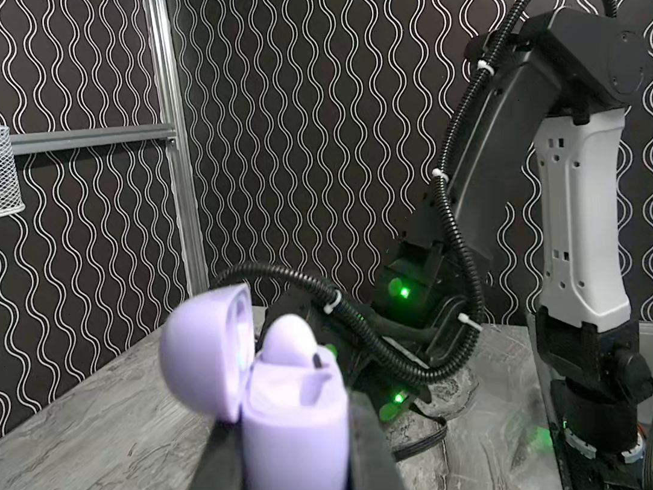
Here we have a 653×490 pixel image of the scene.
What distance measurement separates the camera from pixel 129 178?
840mm

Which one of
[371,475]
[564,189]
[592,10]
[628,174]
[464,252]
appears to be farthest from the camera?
[628,174]

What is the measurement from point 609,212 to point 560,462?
25.9 centimetres

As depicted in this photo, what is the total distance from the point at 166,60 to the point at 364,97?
491 millimetres

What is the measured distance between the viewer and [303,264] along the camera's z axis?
3.013 feet

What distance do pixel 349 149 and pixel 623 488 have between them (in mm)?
585

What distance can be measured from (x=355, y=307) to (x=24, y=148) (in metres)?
0.627

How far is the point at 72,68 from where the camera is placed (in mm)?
707

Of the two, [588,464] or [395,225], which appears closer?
[588,464]

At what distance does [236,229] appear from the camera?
0.967 m

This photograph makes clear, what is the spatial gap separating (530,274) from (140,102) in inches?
33.93

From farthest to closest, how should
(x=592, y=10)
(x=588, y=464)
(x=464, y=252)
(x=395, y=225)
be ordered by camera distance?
(x=395, y=225) → (x=592, y=10) → (x=588, y=464) → (x=464, y=252)

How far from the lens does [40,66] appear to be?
654 mm

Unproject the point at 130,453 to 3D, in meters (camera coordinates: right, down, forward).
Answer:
(-0.257, 0.248, 0.547)

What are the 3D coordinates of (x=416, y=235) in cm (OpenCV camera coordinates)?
(7.4, -1.0, 34.7)

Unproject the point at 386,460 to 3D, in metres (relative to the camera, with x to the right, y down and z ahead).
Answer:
(0.009, 0.032, 0.071)

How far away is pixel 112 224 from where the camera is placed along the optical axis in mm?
806

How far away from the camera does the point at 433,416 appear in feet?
1.842

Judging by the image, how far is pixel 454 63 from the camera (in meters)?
0.682

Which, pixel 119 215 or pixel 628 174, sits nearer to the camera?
pixel 628 174

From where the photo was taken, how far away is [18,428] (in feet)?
2.003

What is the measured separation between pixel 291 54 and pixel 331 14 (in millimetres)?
110

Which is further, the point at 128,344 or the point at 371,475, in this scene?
the point at 128,344
